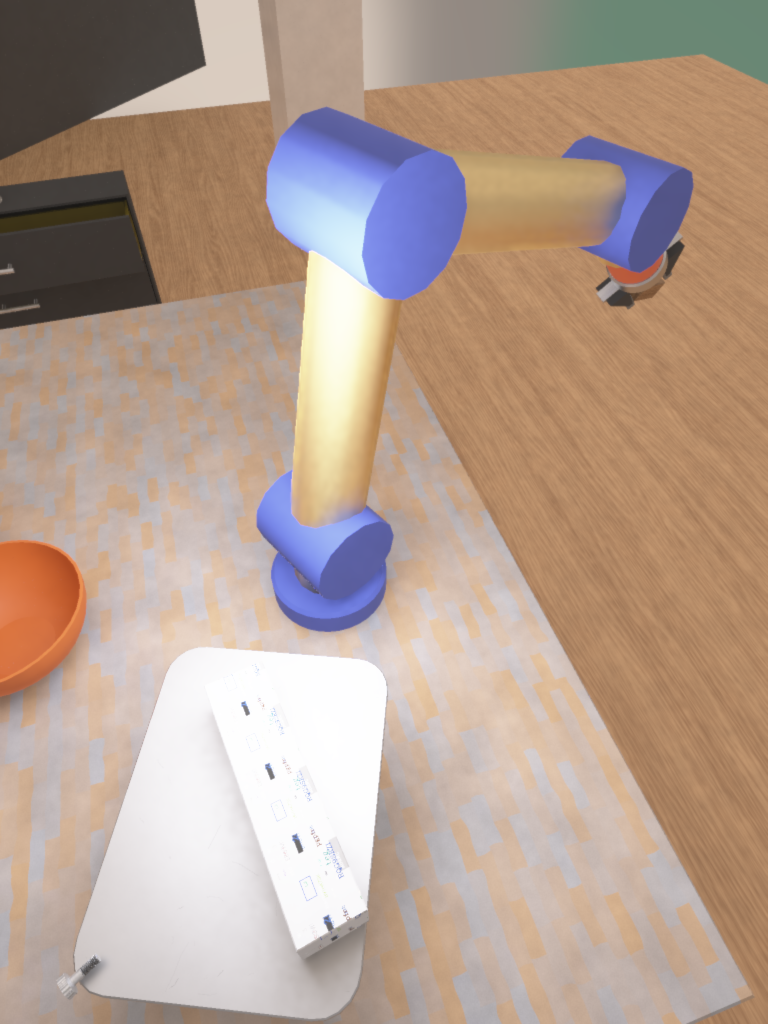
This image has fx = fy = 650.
Question: Am I right that the surface at x=286, y=408 is closer to the camera than the surface at x=325, y=912, or not?
[1] Yes
[2] No
Answer: [2]

Question: Am I right that the box at pixel x=286, y=812 is closer to the camera than the surface at x=381, y=693, or not?
[1] Yes
[2] No
Answer: [1]

Question: Am I right that the surface at x=482, y=906 is closer to the camera than the bolt at pixel x=79, y=975, or not?
[1] Yes
[2] No
Answer: [2]

Question: Am I right that the surface at x=301, y=874 is closer to the camera than the surface at x=650, y=640, or not?
[1] Yes
[2] No
Answer: [1]

Question: please estimate depth for the surface at x=546, y=506
[1] 49.3 inches
[2] 77.4 inches
Answer: [2]

